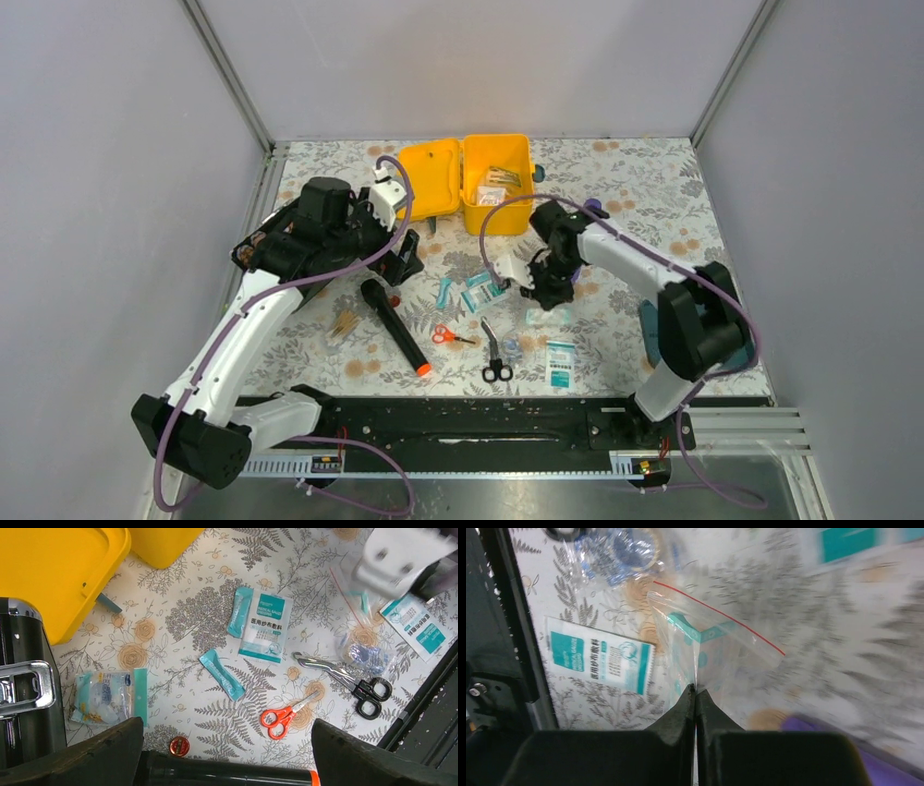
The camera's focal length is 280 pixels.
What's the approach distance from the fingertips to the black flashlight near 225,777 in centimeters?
5.6 centimeters

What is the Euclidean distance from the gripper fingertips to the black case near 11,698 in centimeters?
11.2 centimeters

